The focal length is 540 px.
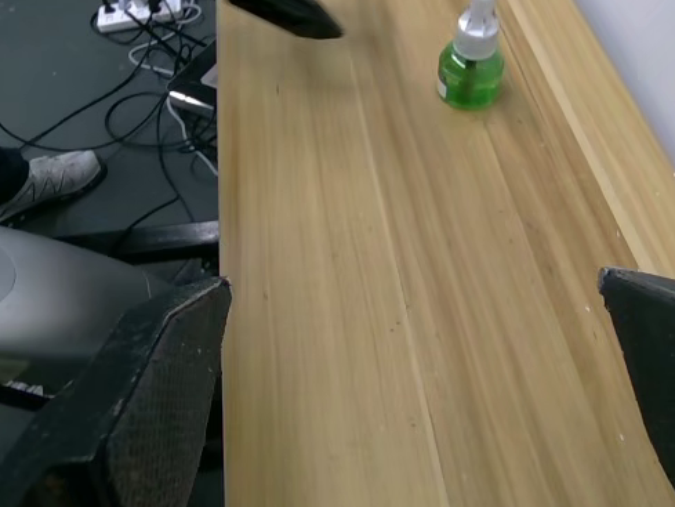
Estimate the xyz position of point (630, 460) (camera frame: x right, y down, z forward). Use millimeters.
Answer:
(141, 100, 252)

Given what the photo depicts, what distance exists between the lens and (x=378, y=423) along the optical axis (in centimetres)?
26.6

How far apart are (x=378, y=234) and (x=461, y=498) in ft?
0.48

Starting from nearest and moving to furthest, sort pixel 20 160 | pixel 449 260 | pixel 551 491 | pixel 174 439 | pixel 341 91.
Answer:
pixel 174 439
pixel 551 491
pixel 449 260
pixel 341 91
pixel 20 160

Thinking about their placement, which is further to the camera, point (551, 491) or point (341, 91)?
point (341, 91)

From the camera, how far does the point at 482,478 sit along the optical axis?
9.90 inches

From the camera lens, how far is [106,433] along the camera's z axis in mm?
60

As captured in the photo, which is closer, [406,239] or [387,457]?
[387,457]

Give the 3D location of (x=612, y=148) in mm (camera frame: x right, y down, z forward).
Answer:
(187, -71, 349)

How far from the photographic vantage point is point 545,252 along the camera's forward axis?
312 millimetres

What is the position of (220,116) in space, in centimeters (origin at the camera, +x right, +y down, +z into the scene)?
(-7.9, -9.3, 36.9)

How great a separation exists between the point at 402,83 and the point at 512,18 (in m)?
0.12

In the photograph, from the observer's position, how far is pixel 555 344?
282mm

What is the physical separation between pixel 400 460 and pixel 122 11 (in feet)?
4.71

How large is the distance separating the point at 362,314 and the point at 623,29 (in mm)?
306

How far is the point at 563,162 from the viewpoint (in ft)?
1.13

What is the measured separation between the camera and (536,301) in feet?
0.97

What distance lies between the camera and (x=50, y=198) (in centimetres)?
111.4

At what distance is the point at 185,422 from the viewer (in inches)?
3.18

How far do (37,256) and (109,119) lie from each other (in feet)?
3.23

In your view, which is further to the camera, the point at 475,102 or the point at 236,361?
the point at 475,102

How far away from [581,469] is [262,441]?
0.15m

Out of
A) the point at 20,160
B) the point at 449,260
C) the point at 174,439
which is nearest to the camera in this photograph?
the point at 174,439
